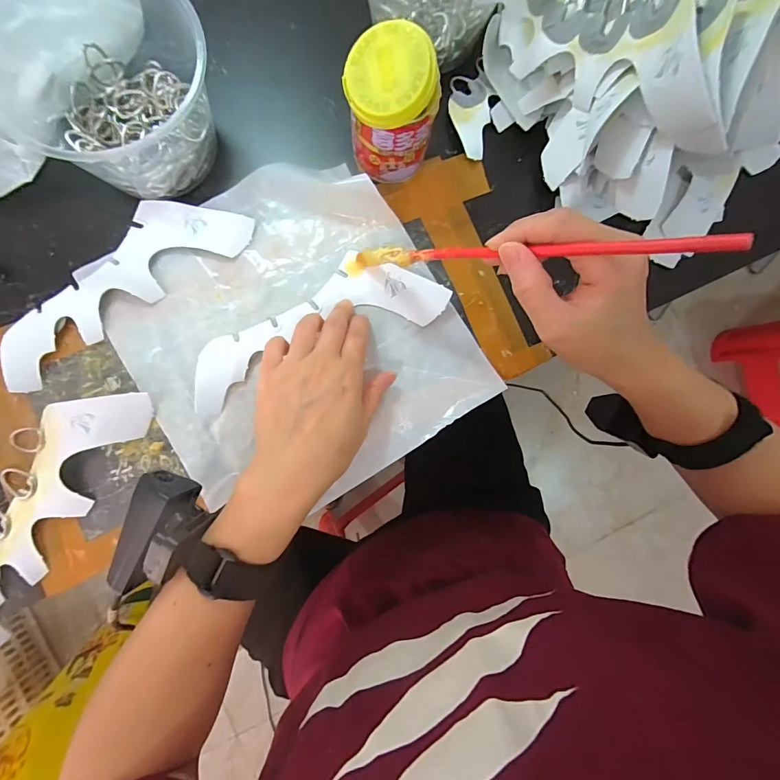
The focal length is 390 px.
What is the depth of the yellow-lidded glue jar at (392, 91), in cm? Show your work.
Edges: (379, 22), (406, 179)
Actual span across the view ≈ 12.5 cm
Span in the image = √((406 - 379)² + (179 - 22)²) = 159 px
Depth = focal length · actual span / span in the image = 390 · 12.5 / 159 = 30.7 cm
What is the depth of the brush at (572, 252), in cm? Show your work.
Edges: (346, 262), (752, 239)
Actual span across the view ≈ 26.1 cm
Span in the image = √((752 - 346)² + (262 - 239)²) = 407 px
Depth = focal length · actual span / span in the image = 390 · 26.1 / 407 = 25.0 cm
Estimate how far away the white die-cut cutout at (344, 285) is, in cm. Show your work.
Edges: (194, 400), (451, 291)
Actual span across the view ≈ 23.2 cm
Span in the image = √((451 - 194)² + (400 - 291)²) = 279 px
Depth = focal length · actual span / span in the image = 390 · 23.2 / 279 = 32.4 cm
